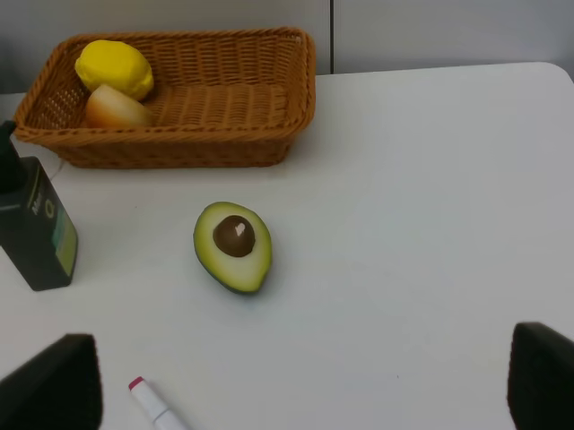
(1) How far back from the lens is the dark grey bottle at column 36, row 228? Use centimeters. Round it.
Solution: Somewhere near 42 centimeters.
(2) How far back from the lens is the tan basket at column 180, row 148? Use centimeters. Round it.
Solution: Somewhere near 53 centimeters.
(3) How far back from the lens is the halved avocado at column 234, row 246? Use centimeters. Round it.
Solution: Somewhere near 44 centimeters.
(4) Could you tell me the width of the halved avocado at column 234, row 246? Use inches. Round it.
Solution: Around 3 inches across.
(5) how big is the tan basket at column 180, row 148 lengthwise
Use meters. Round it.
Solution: close to 0.30 meters
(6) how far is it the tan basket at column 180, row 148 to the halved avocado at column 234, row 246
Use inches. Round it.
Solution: Just about 6 inches.
